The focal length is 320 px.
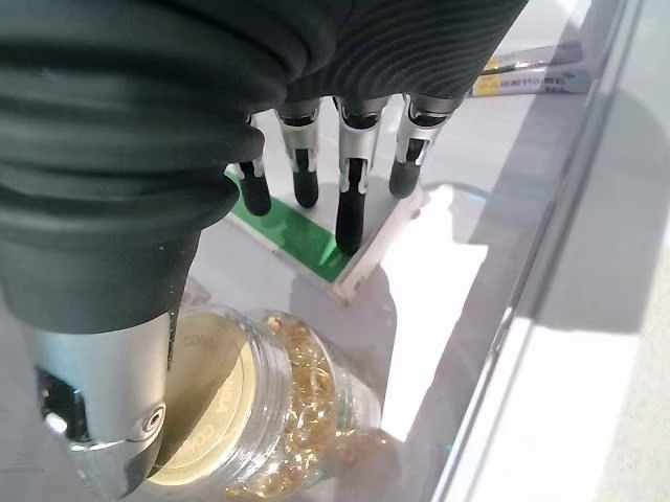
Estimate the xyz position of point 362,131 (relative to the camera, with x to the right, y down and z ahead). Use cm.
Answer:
(1.1, -4.3, 11.2)

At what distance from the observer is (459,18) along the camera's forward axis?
0.063m

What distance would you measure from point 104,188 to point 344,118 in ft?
0.269

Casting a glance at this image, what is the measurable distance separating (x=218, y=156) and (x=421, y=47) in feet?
0.173

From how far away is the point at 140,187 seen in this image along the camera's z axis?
0.155ft

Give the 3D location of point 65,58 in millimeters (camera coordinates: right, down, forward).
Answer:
(-30, -22, 36)

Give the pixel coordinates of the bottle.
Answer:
(277, 419)

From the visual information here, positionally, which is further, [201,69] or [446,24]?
[446,24]

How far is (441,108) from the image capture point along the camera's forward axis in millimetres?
96

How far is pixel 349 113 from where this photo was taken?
0.345 ft

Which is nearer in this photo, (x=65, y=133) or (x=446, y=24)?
(x=65, y=133)

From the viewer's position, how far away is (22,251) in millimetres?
46

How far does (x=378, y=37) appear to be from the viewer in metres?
0.068

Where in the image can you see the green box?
(304,238)

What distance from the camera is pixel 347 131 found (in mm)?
114

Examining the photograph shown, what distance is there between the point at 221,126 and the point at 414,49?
1.94 inches

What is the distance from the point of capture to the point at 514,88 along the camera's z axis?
216 millimetres

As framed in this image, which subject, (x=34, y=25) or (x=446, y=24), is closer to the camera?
(x=34, y=25)
